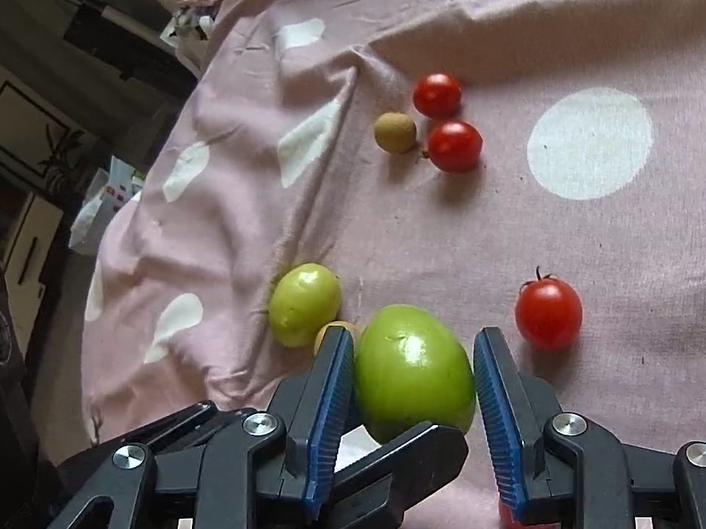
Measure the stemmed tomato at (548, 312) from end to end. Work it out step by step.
True span: about 2.7 cm
Edges: (527, 341), (569, 285)
Span in pixels = sqrt((569 - 527)^2 + (341 - 285)^2) = 70 px
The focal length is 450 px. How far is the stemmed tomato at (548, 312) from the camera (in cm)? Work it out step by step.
Distance = focal length * true span / span in pixels = 450 * 2.7 / 70 = 17.4 cm
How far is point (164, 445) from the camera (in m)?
0.12
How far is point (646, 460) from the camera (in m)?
0.07
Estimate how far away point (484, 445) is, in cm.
17.2
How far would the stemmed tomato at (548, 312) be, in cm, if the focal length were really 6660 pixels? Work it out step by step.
Distance = focal length * true span / span in pixels = 6660 * 2.7 / 70 = 256.9 cm
